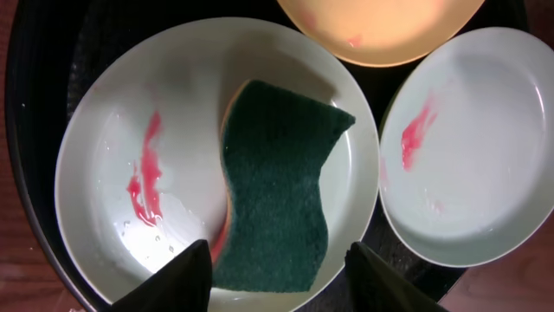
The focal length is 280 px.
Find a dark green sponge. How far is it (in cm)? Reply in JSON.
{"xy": [283, 129], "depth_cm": 14.9}
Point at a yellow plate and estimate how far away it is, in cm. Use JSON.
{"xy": [377, 33], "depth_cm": 18.8}
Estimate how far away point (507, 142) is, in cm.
24.4
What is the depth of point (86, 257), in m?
0.154
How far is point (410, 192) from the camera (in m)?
0.230
